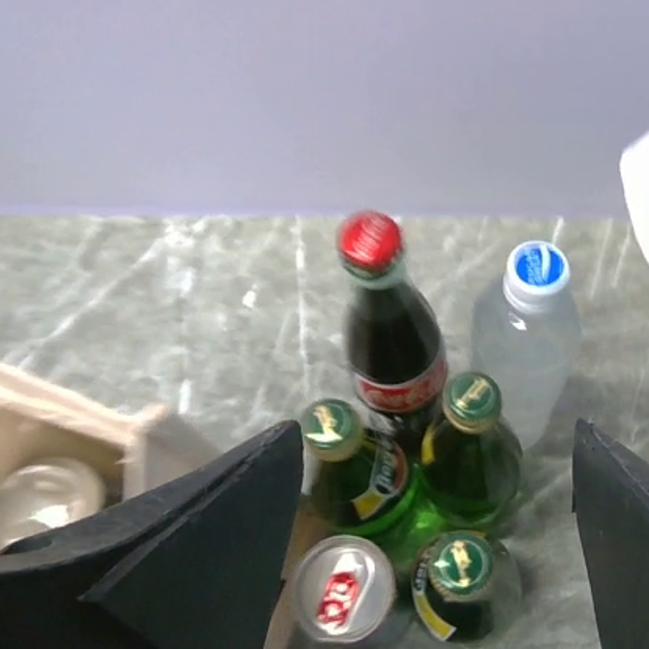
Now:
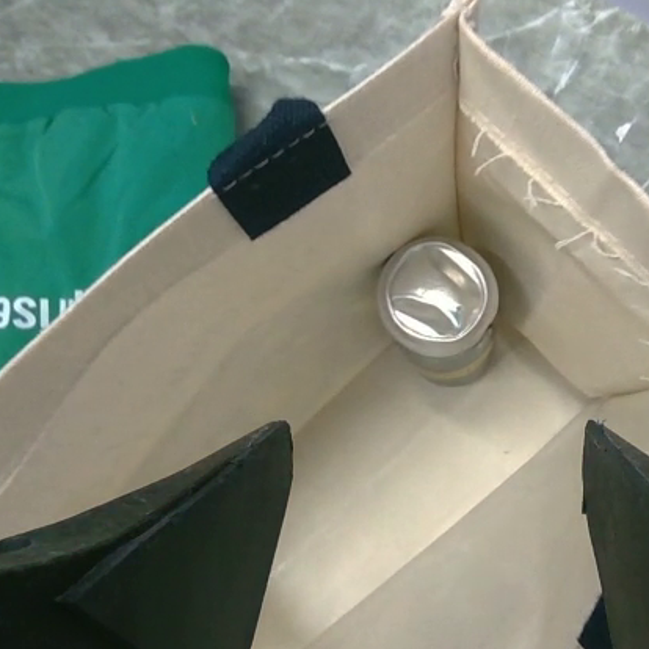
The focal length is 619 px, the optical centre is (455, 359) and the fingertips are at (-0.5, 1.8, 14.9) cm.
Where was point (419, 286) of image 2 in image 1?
[29, 511]
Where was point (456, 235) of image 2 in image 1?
[61, 453]
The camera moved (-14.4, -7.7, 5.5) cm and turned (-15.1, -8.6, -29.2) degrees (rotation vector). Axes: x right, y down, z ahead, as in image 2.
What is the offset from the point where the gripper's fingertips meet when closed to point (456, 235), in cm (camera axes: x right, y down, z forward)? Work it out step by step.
Match in image 1: (61, 453)
Lens distortion: small
Corrected for the turn = (61, 453) rotated by (15.1, 8.6, 29.2) degrees = (211, 122)
Shift in x = 211 - 456 = -245 px
Pixels from centre = 211 - 455 = -244 px
Depth = (focal length × move right - pixels from centre × move ahead) / shift = (619 × (-14.4) - (-244) × 5.5) / (-245) = (-8913.6 - (-1342)) / (-245) = -7571.6 / (-245) = 30.9 cm
Right of the camera = (x - centre x) × depth / focal length = (456 - 455) × 30.9 / 619 = 0.0 cm
Down from the camera = (y - centre y) × depth / focal length = (235 - 359) × 30.9 / 619 = -6.2 cm
Offset = (right, down, depth) - fingertips = (0.0, -6.2, 30.9) - (-0.5, 1.8, 14.9) = (0.5, -8.0, 16.0) cm
Would closing now pinch that exact spot? no
